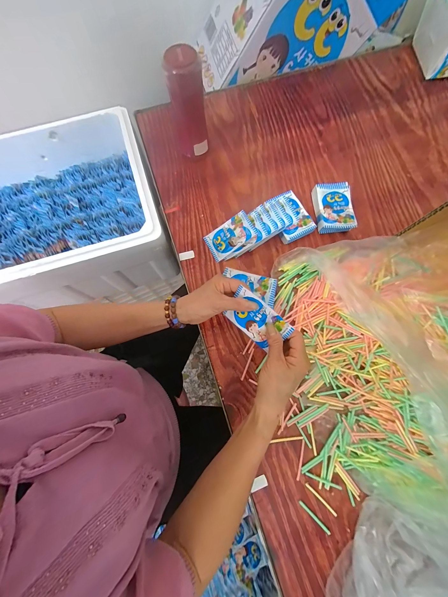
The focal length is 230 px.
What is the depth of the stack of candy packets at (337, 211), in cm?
49.5
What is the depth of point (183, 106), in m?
0.441
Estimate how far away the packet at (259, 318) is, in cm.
35.4
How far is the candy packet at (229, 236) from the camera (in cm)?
47.4
